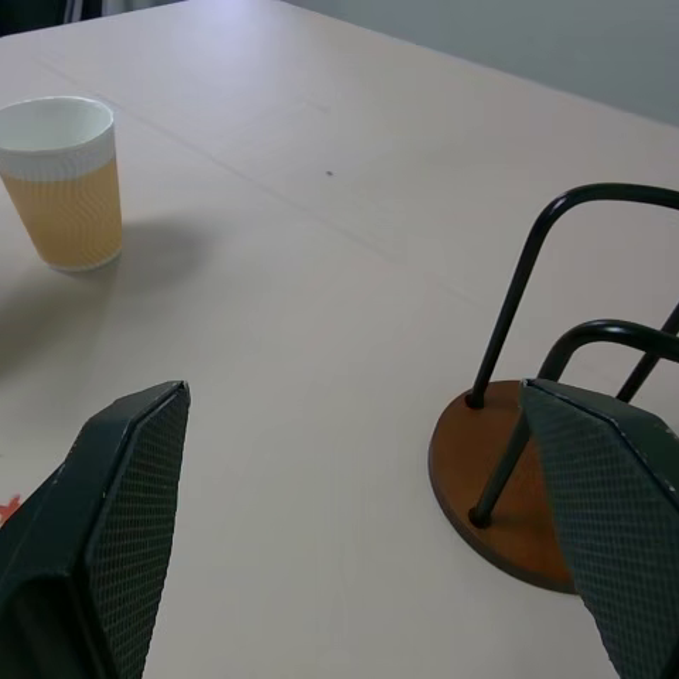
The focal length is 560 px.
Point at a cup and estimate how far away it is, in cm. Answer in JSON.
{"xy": [68, 194], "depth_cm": 31.4}
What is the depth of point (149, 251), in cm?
37.4
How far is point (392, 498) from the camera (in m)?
0.247
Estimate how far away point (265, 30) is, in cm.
73.4
